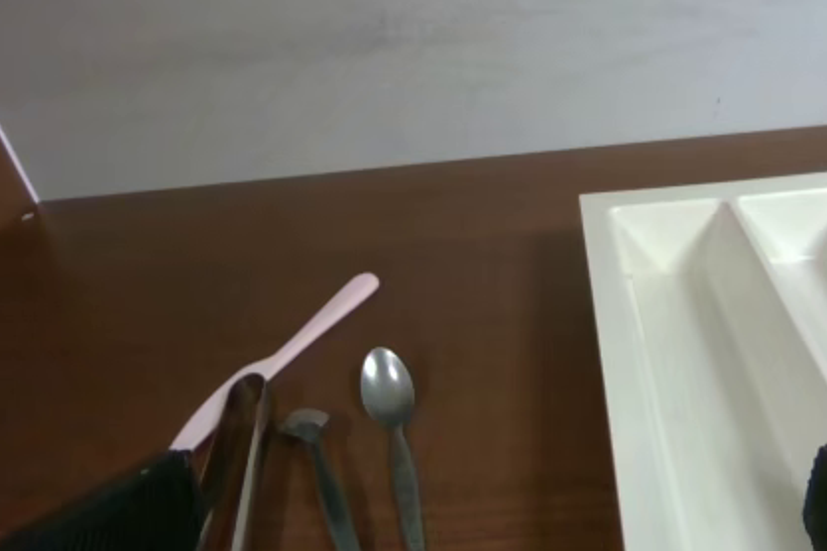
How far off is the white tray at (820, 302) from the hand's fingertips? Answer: Around 34.2 cm, I'd say.
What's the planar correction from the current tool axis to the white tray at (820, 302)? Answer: It's 18.5 cm right and 12.1 cm down in the gripper's frame.
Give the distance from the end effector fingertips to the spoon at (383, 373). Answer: Distance is 24.6 cm.
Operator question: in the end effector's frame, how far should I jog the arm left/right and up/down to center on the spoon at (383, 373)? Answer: The sideways and vertical offset from the gripper's axis to the spoon at (383, 373) is 6.4 cm left and 12.8 cm down.
